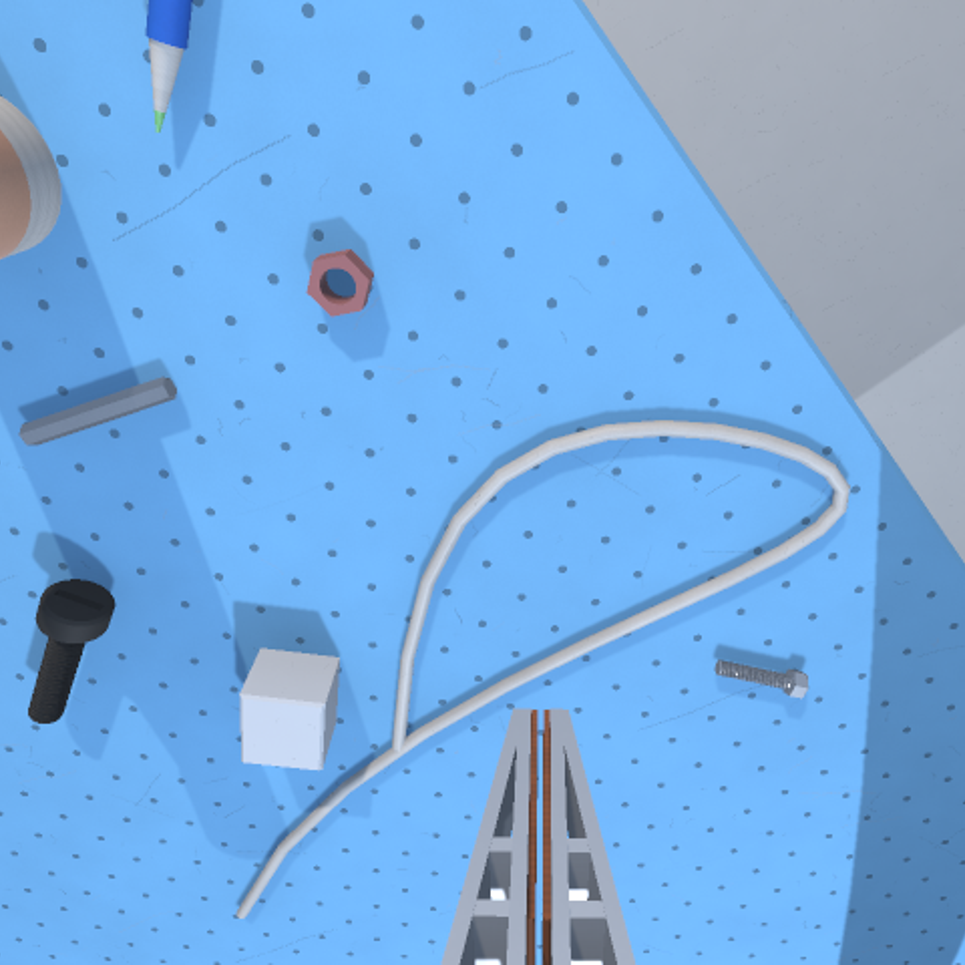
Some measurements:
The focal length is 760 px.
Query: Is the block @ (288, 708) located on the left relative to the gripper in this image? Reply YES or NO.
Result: YES
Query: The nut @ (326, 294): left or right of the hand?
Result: left
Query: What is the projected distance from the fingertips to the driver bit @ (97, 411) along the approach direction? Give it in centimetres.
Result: 12.5 cm
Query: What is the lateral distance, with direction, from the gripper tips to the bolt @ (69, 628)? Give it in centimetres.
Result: 15.9 cm to the left
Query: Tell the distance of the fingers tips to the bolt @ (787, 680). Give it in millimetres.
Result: 196 mm
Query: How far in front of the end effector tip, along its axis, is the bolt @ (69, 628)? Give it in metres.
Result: 0.110 m
